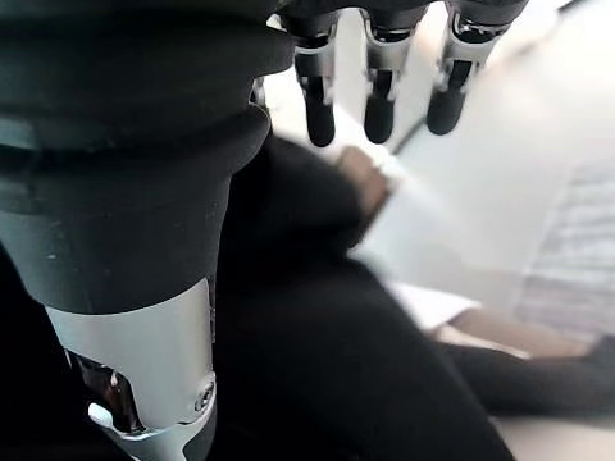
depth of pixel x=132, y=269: 77 millimeters.
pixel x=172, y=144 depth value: 59 millimeters.
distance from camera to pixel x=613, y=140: 1034 millimeters.
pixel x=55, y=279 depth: 75 millimeters.
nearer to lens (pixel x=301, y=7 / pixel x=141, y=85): Pixel x=141, y=85.
